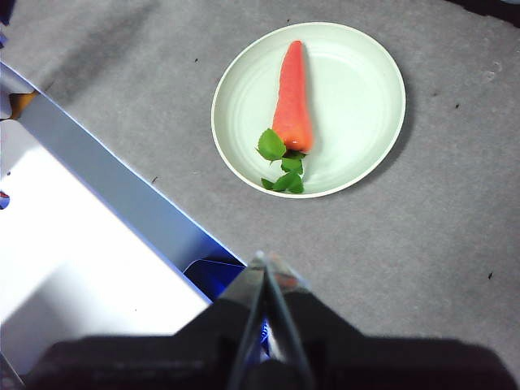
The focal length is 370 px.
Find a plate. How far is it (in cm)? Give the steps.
Position in the image: (356, 99)
Edges: (211, 110), (404, 110)
Apparent size = 404 - 211 = 193 px
True size ≈ 19.7 cm
Distance = focal length · true size / apparent size = 370 · 19.7 / 193 = 37.8 cm
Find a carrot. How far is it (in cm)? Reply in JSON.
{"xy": [291, 122], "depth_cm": 34.8}
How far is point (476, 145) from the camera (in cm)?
35.1
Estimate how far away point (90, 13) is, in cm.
51.7
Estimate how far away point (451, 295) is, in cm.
32.2
